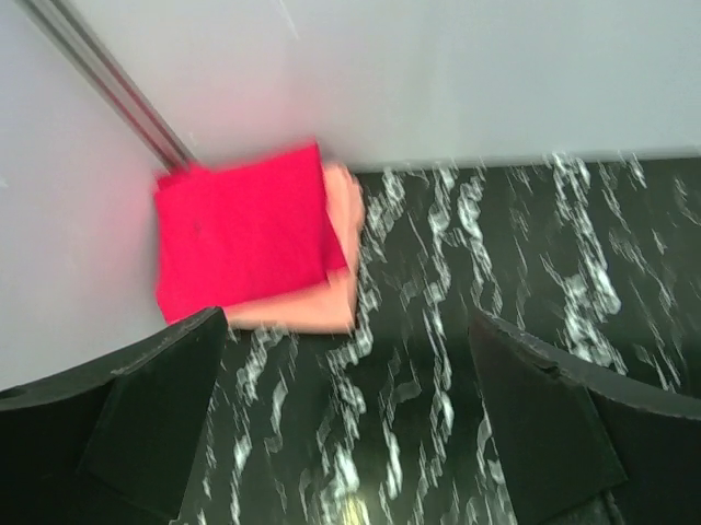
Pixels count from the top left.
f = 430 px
- gripper lateral delta to the magenta cloth at (246, 234): 13 cm left
- approach-axis distance from the fingertips to the magenta cloth at (246, 234): 30 cm
